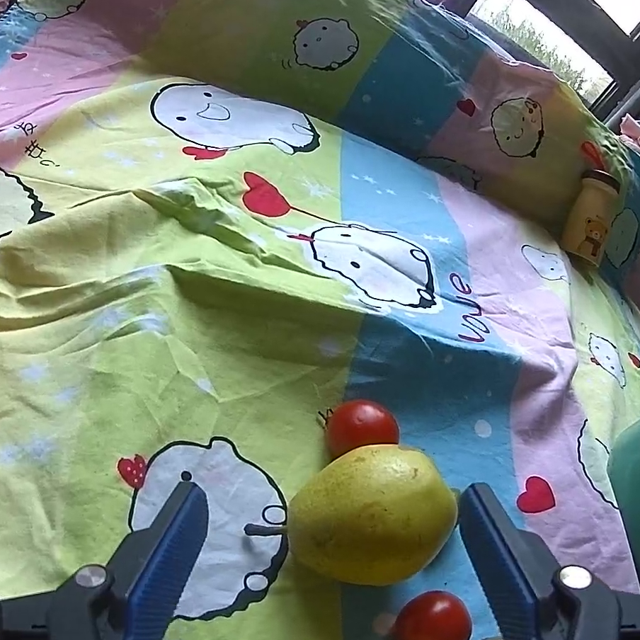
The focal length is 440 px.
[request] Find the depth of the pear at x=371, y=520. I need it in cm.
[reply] 13.6 cm
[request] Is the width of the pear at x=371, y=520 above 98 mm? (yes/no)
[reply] no
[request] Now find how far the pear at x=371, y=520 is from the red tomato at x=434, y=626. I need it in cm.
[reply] 5.6 cm
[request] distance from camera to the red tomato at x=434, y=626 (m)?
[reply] 0.145 m
